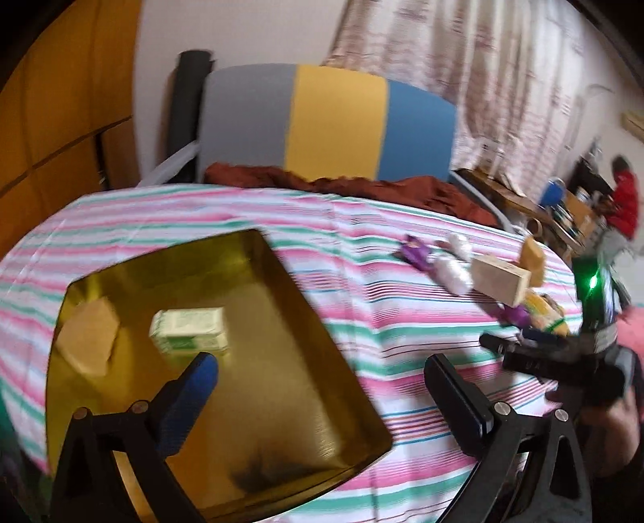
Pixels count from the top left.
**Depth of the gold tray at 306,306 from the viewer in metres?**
Around 0.220 metres.

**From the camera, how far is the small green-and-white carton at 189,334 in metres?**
Around 0.197 metres.

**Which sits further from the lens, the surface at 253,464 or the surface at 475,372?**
The surface at 475,372.

